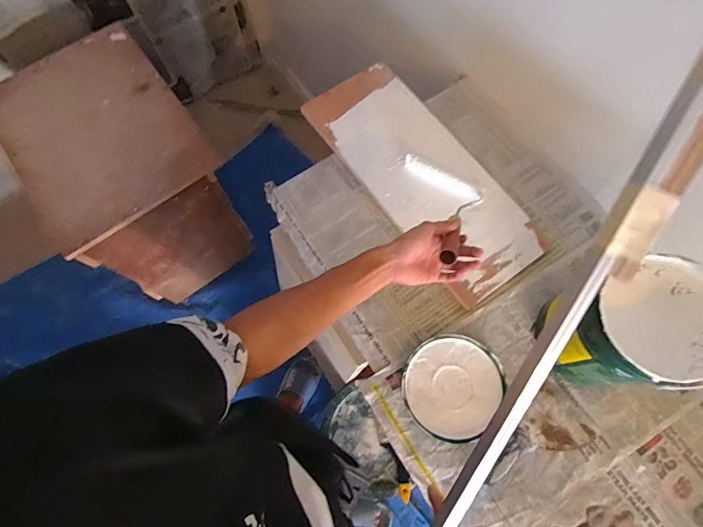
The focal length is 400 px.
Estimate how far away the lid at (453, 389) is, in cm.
68.3
